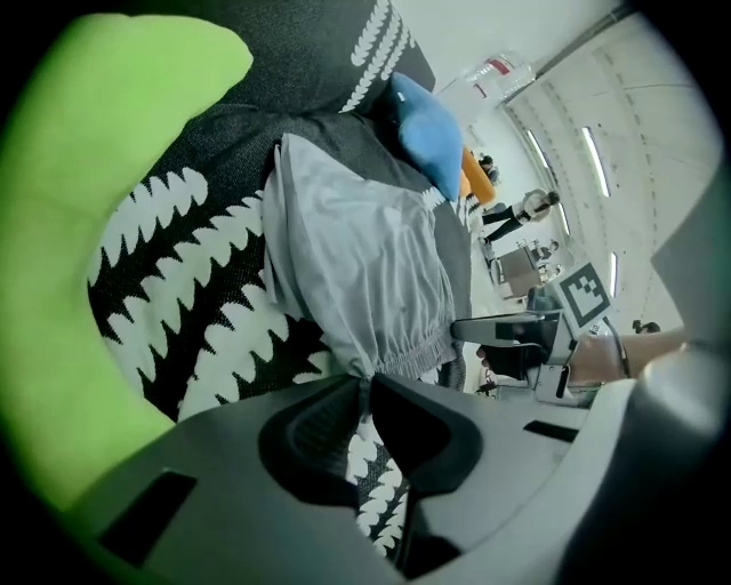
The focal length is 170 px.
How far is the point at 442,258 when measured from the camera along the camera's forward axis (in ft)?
1.10

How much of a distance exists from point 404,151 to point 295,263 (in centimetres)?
39.8

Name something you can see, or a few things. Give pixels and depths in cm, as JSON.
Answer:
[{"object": "shorts", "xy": [366, 264], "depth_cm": 15.3}]

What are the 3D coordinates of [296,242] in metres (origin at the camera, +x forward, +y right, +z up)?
(0.123, -0.053, 0.035)

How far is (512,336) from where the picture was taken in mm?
153

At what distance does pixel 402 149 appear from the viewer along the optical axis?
32.8 cm

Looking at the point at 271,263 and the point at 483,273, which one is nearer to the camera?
the point at 271,263

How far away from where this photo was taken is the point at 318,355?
0.12 m

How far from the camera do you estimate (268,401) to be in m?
0.06

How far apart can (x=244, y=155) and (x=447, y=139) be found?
1.478 ft

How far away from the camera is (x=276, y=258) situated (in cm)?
12.0

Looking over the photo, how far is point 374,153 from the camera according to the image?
294 mm

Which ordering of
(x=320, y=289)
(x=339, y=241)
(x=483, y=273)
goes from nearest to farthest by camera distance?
(x=320, y=289), (x=339, y=241), (x=483, y=273)

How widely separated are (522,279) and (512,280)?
0.19 m

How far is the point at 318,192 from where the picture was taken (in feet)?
0.48

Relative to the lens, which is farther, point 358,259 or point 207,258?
point 358,259

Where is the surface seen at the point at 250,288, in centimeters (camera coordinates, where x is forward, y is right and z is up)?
(10.0, -7.5, 0.0)

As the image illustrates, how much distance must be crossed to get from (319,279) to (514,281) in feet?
12.27
